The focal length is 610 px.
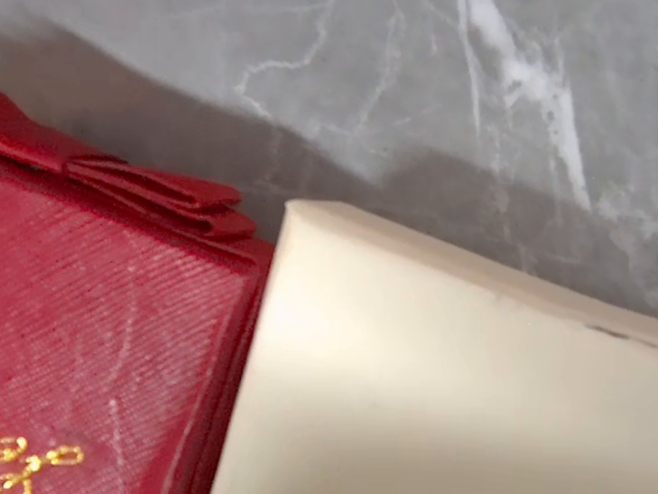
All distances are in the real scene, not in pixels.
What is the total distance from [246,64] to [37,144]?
0.042 m

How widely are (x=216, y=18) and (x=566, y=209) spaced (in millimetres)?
80

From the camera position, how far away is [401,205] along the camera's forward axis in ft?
0.410

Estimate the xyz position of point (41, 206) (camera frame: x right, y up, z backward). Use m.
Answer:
(-0.042, 0.006, -0.106)

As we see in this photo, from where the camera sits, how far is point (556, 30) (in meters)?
0.113

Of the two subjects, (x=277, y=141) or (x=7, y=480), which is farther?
(x=277, y=141)

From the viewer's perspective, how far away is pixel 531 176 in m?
0.116

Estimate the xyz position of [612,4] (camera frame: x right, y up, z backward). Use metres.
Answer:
(0.055, 0.044, -0.110)

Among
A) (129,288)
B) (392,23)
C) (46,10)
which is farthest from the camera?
(46,10)

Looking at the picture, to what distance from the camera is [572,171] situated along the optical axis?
0.114 metres

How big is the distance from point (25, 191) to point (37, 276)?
0.48 inches

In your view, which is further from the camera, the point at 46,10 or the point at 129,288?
the point at 46,10

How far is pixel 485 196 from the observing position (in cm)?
11.9

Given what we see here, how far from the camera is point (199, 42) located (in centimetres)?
13.6

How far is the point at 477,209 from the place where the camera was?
0.393 ft

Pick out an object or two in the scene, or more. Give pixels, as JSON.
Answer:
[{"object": "cream box", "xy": [510, 400]}]

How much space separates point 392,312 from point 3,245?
0.064 metres

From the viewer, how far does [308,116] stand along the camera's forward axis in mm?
130
